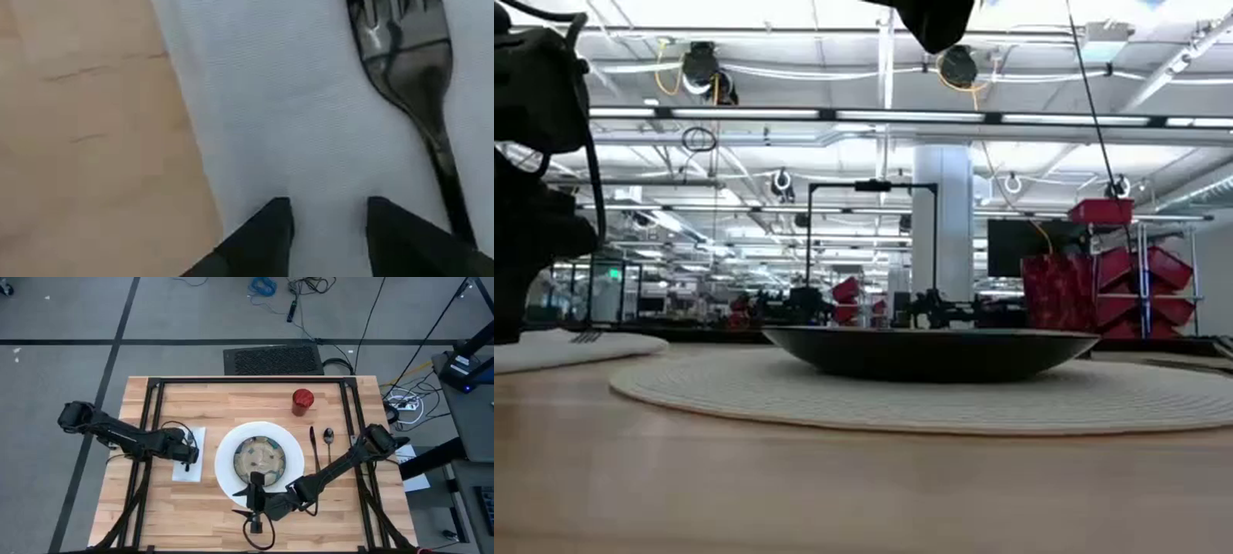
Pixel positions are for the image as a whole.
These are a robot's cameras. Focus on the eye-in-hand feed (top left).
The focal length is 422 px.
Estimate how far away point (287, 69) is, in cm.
10.9
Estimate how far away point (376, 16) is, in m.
0.107
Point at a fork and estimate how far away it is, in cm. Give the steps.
Pixel: (412, 60)
Endpoints: (370, 81), (451, 64)
Span in pixels = sqrt((451 - 370)**2 + (81 - 64)**2) = 83 px
Actual span ~ 2.1 cm
Depth = focal length * actual span / span in pixels = 422 * 2.1 / 83 = 10.7 cm
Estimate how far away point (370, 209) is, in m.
0.100
